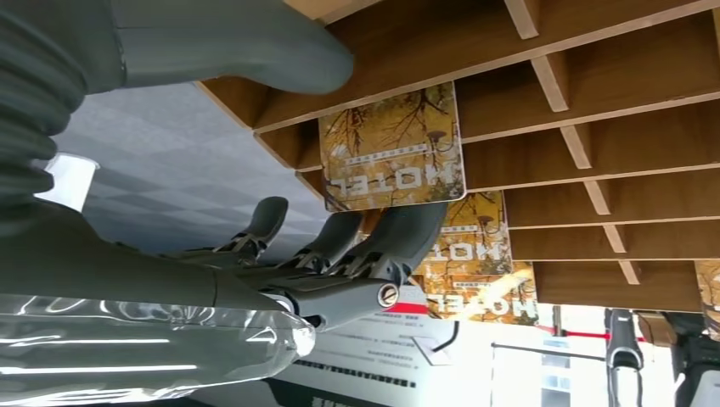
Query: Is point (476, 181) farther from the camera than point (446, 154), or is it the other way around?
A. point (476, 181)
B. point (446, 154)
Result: A.
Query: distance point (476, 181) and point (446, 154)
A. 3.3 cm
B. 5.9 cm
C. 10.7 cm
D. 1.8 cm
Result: A.
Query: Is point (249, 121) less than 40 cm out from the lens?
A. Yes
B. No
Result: A.
